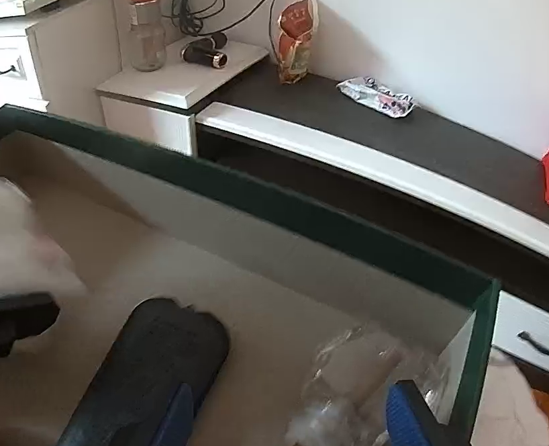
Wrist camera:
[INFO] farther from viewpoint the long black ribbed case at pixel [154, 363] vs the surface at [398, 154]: The surface at [398, 154].
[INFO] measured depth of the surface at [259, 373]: 0.163 meters.
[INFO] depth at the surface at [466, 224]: 0.752 meters.
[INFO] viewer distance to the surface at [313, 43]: 1.063 meters.
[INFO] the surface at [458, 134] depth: 0.947 meters.
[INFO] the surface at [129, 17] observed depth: 0.939 meters.
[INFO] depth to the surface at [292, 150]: 0.830 meters.
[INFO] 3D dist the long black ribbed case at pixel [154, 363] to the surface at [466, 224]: 0.738 meters.
